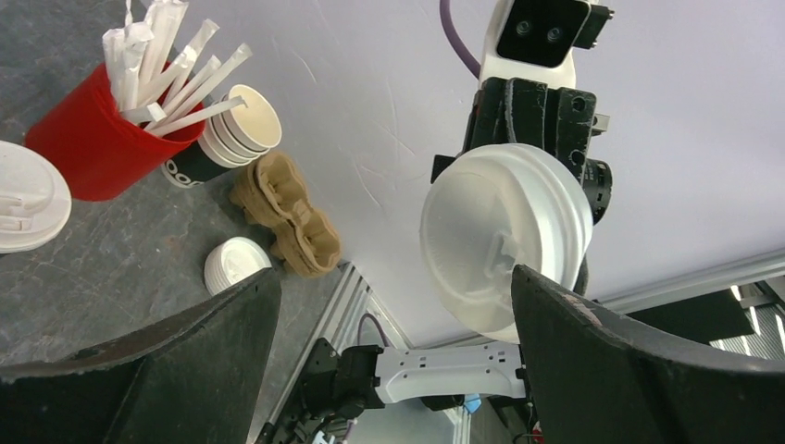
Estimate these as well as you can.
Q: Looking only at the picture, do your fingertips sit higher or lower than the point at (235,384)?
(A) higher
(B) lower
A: A
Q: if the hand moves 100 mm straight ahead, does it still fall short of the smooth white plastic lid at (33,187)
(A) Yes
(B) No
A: A
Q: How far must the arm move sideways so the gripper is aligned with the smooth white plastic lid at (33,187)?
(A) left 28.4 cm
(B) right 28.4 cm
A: A
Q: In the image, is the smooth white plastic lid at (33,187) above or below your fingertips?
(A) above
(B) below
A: A
